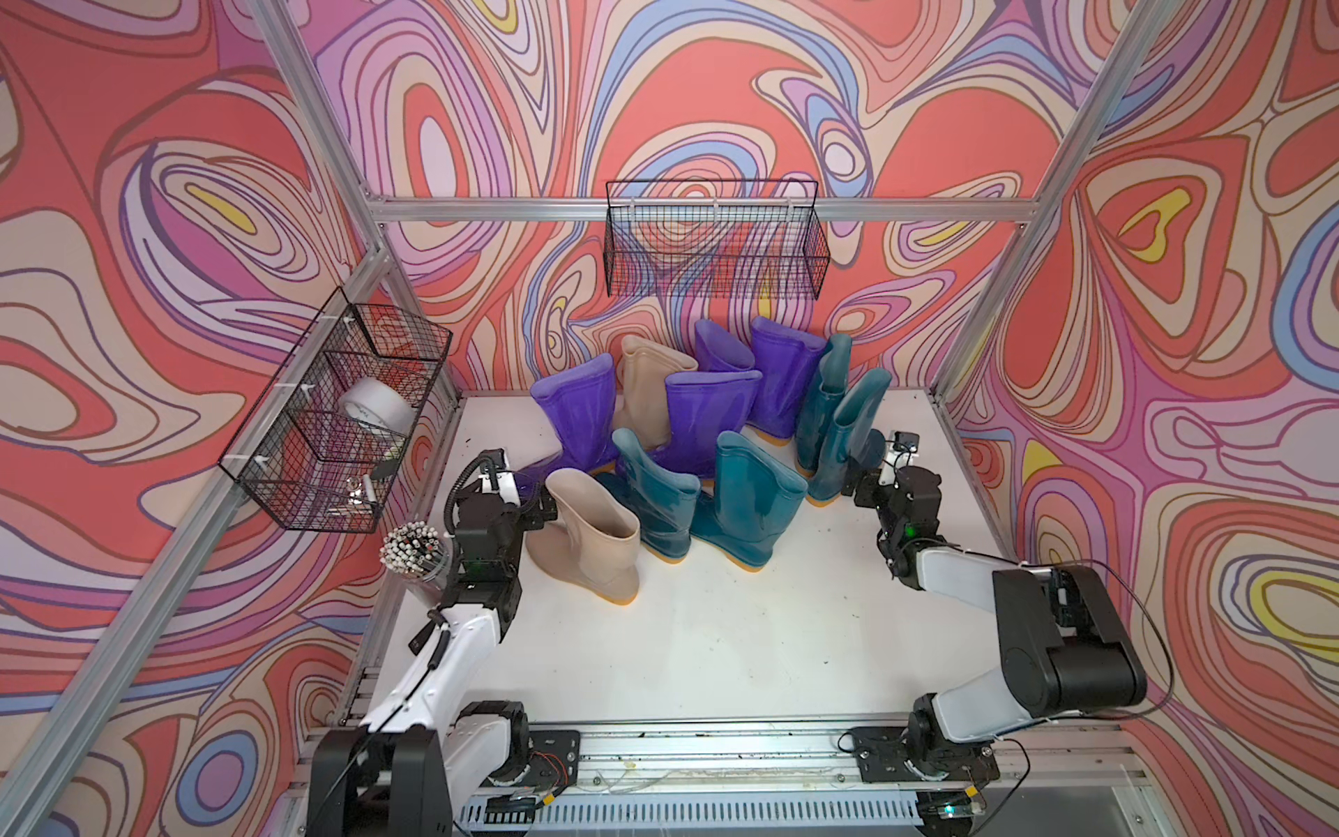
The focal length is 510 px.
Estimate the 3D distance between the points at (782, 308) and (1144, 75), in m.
0.624
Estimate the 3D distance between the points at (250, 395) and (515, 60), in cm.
61.0
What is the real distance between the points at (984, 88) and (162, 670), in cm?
134.4
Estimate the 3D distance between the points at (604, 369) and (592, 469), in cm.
22.5
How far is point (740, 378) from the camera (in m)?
0.891
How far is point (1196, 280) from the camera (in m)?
0.651
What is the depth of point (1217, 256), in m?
0.623
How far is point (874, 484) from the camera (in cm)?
84.4
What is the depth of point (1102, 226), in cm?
80.0
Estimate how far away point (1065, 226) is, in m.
0.874
